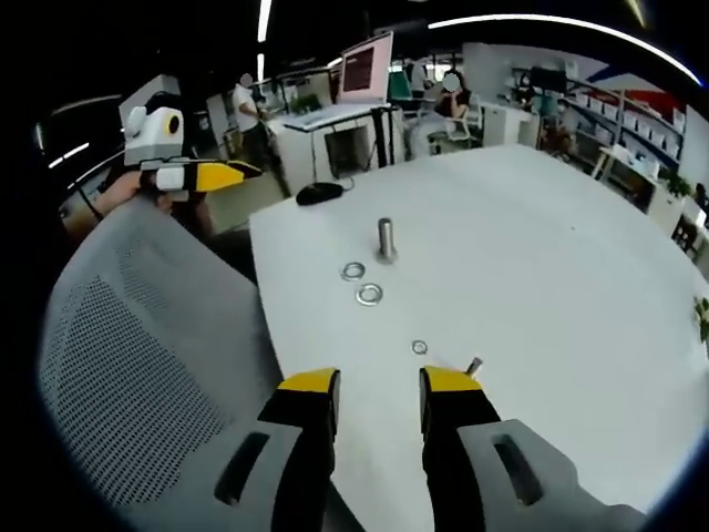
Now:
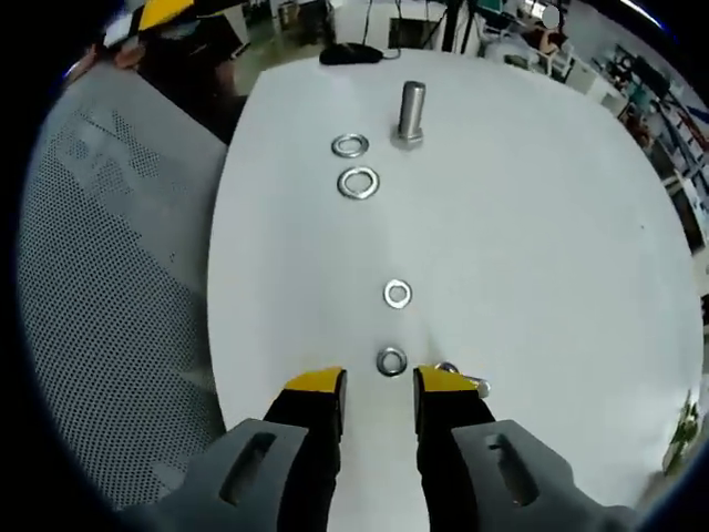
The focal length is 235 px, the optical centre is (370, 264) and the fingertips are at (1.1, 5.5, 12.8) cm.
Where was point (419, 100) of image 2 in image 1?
[389, 230]
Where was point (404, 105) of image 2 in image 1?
[381, 237]
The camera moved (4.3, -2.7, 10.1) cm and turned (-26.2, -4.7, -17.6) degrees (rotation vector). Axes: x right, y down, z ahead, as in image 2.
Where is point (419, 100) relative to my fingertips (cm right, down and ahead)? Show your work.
Match in image 1: (389, 230)
Lens distortion: too large to triangulate
Depth by eye ≈ 15.5 cm
Right of the camera ≈ 4.0 cm
Down from the camera ≈ -13.5 cm
From the fingertips = (right, down, depth) − fingertips = (4.0, -13.5, 15.5) − (1.1, 5.5, 12.8) = (2.9, -19.0, 2.7) cm
Between the fingers? no
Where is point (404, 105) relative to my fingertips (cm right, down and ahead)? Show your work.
Match in image 1: (381, 237)
Lens distortion: too large to triangulate
Depth by eye ≈ 16.5 cm
Right of the camera ≈ 3.0 cm
Down from the camera ≈ -13.6 cm
From the fingertips = (right, down, depth) − fingertips = (3.0, -13.6, 16.5) − (1.1, 5.5, 12.8) = (1.9, -19.1, 3.7) cm
Between the fingers? no
